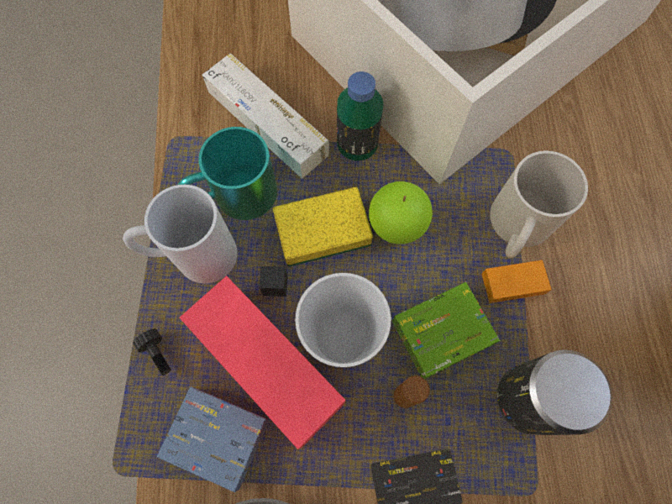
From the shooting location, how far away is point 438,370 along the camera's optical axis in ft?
1.82

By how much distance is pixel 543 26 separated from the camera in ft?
2.42

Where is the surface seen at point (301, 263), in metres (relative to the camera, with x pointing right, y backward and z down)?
(-0.040, -0.622, 0.013)

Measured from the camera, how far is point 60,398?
1.28 m

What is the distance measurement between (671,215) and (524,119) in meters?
0.21

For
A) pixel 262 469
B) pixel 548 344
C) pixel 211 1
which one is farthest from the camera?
pixel 211 1

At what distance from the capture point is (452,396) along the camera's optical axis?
57.3 cm

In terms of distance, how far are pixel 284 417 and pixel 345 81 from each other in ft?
1.41

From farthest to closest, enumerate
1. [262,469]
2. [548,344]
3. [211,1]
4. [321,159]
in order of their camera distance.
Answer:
[211,1], [321,159], [548,344], [262,469]

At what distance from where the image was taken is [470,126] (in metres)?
0.56

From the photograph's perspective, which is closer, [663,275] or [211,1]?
[663,275]

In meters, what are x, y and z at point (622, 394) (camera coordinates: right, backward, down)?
(0.314, -0.574, 0.156)

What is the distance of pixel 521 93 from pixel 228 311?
402mm

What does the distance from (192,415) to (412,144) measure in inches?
15.82

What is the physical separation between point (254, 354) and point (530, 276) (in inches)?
12.58

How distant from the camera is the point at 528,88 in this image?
0.60 metres

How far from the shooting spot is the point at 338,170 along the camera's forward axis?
0.67 m

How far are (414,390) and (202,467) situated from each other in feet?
0.74

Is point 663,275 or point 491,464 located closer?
point 491,464

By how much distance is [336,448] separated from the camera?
55.6 cm

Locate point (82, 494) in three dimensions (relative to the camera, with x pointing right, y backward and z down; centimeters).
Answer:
(-58.4, -121.2, 55.9)

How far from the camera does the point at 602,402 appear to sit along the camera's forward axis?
465 millimetres
